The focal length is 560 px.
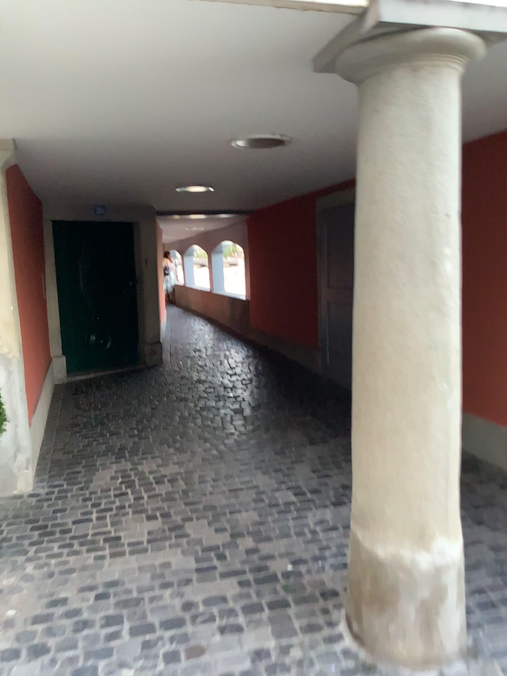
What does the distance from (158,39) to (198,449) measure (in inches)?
118

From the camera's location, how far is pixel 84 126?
292cm

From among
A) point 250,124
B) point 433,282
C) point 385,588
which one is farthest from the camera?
point 250,124

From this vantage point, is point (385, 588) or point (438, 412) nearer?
point (438, 412)

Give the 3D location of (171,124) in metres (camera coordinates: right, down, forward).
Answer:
(-0.43, -1.09, 2.95)

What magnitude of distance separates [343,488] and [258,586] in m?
1.13

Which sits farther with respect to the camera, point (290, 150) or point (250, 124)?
point (290, 150)

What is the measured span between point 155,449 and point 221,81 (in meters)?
2.77

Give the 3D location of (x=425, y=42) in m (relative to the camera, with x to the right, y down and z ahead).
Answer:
(0.54, -0.90, 1.74)

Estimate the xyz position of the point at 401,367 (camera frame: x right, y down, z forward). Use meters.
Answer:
(0.51, 0.13, 1.93)

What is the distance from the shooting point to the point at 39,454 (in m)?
4.12

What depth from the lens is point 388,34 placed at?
1.74 metres

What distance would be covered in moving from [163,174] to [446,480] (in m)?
3.53

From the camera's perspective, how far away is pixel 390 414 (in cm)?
196

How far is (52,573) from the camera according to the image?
103 inches

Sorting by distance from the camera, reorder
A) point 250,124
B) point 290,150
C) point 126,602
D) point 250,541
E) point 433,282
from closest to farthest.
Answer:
point 433,282
point 126,602
point 250,541
point 250,124
point 290,150

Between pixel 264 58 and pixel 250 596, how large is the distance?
2176 mm

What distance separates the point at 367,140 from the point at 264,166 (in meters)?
2.79

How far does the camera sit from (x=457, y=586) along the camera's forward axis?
204 cm

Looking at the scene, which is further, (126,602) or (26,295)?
(26,295)

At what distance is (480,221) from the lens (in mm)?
3863

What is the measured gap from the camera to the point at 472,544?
281 cm

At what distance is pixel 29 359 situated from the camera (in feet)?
12.6
